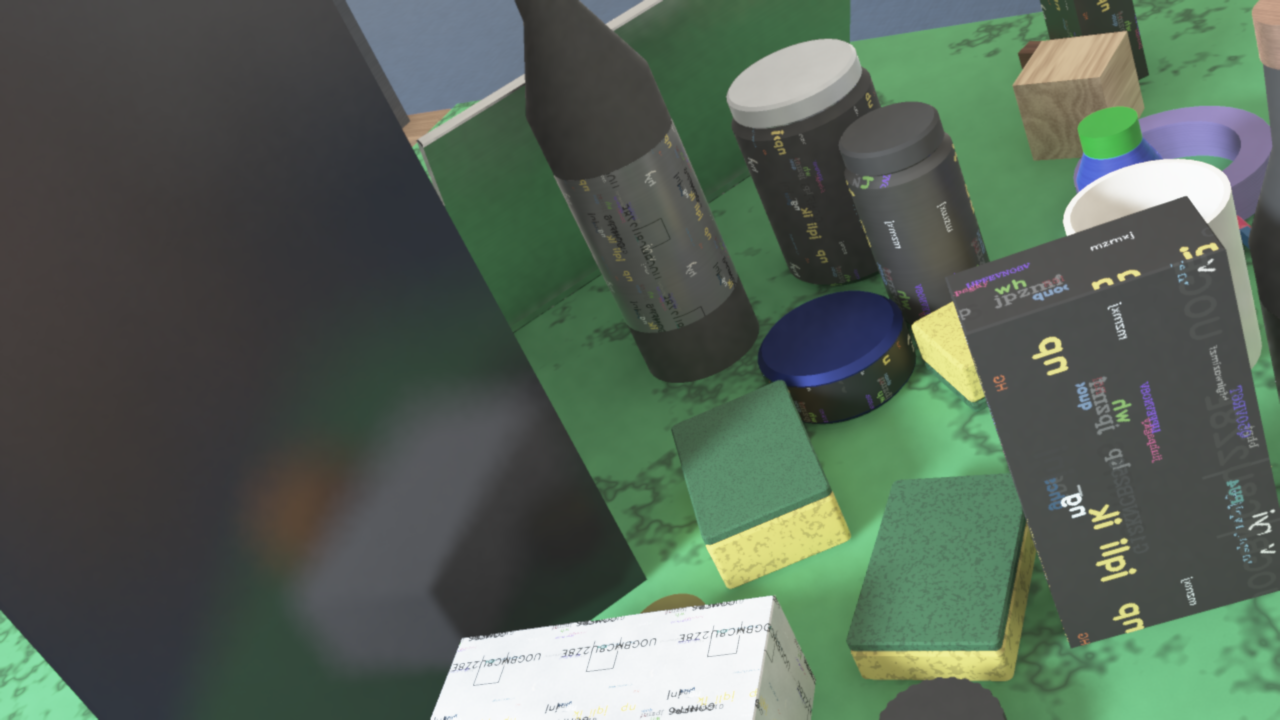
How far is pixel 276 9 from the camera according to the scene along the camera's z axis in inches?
21.90

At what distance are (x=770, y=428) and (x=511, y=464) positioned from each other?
14.3cm

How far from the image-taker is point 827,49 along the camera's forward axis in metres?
0.853

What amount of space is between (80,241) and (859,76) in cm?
46.6

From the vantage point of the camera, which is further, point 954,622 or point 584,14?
point 584,14

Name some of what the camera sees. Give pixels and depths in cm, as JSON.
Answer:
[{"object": "sponge", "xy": [757, 485], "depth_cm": 70.0}, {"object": "jar", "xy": [912, 204], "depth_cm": 76.0}]

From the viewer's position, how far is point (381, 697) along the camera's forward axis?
2.242 feet

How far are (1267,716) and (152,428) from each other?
456mm

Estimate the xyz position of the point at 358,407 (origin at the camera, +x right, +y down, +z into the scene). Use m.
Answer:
(-0.125, 0.021, 0.628)

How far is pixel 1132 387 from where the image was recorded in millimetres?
518

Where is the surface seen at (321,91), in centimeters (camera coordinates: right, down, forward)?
(-13.0, -11.0, 57.5)

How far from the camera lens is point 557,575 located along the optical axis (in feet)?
2.322

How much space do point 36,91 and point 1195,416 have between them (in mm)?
449

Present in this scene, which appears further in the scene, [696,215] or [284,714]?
[696,215]

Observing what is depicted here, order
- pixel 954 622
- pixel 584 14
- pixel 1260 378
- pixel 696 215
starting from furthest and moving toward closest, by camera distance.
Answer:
pixel 696 215 > pixel 584 14 > pixel 1260 378 > pixel 954 622

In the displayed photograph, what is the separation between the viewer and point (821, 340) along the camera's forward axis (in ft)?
2.573

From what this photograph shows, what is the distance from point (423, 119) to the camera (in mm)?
2115

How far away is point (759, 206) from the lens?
1.016 meters
